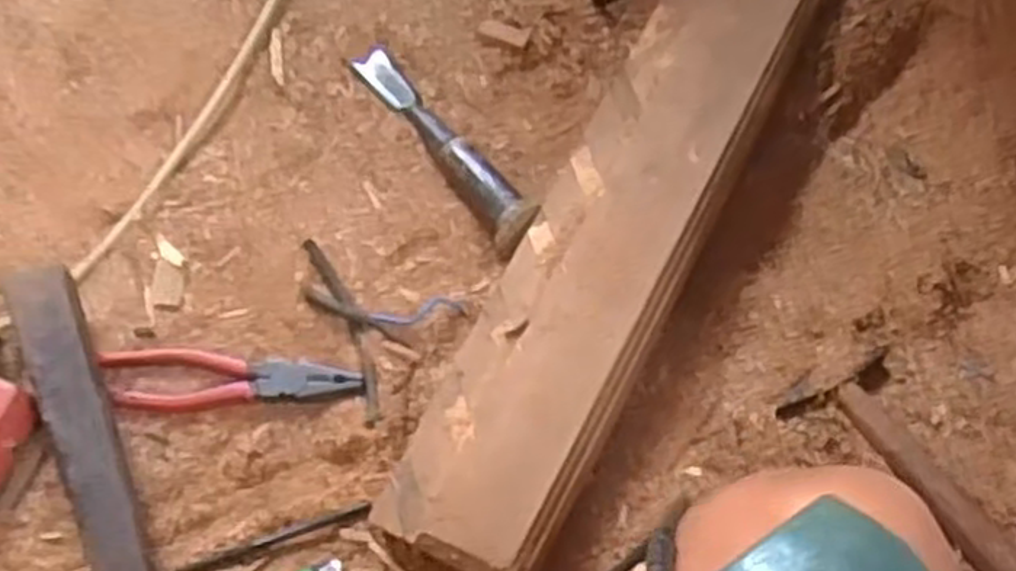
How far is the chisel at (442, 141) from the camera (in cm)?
80.6
